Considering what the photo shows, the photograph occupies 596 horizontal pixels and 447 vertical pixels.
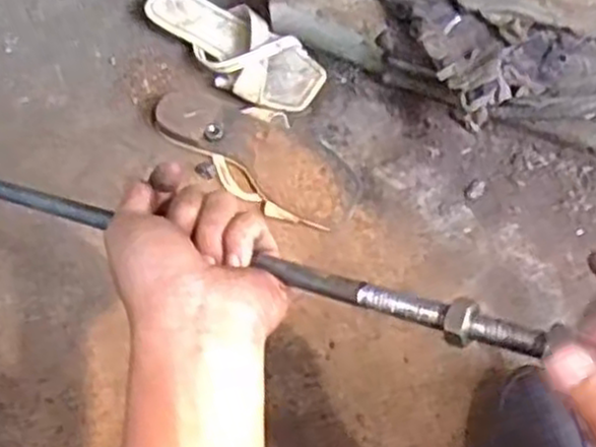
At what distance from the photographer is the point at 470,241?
807 millimetres

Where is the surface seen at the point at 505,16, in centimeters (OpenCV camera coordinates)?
(21.5, -21.5, 80.9)

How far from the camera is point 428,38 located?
0.81 meters

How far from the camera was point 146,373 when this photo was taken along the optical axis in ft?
1.06

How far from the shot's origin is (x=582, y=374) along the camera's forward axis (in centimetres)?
27.4

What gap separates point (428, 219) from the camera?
0.82 m

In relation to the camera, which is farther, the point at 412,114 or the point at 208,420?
the point at 412,114

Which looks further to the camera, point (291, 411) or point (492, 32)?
point (492, 32)

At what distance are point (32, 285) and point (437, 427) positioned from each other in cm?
41.6

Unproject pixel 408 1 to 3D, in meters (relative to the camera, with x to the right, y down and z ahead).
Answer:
(0.118, -0.237, 0.828)

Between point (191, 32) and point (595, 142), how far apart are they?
1.542 feet

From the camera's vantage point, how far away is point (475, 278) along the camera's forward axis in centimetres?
77.7

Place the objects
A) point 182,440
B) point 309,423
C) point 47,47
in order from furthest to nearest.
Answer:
point 47,47 > point 309,423 > point 182,440

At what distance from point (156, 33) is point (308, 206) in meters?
0.31

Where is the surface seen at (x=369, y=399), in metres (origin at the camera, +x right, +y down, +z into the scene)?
(0.067, 0.166, 0.729)

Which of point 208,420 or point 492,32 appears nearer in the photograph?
point 208,420

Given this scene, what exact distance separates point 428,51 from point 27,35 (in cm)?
48.3

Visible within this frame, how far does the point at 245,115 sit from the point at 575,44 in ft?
1.18

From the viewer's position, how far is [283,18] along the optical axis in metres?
0.90

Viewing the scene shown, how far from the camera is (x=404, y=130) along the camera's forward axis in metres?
0.87

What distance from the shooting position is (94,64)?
91.0 cm

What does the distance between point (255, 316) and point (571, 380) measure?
13.0 cm

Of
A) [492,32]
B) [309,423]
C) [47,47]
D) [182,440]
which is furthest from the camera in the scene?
[47,47]
